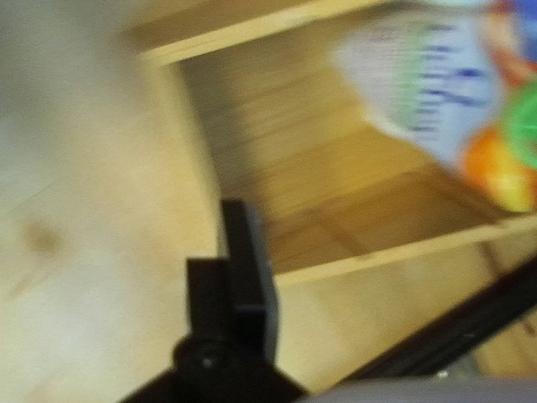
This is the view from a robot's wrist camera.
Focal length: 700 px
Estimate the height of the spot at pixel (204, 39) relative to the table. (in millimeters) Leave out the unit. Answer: 59
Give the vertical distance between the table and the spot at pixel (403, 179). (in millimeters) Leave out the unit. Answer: 16
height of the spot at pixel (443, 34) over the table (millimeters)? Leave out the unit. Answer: 81
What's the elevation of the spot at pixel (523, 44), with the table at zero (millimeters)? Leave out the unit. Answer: 115
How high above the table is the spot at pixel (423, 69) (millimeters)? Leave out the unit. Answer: 75
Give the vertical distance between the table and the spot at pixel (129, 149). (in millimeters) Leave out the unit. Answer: 0
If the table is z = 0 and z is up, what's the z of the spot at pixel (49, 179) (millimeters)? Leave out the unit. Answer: 0
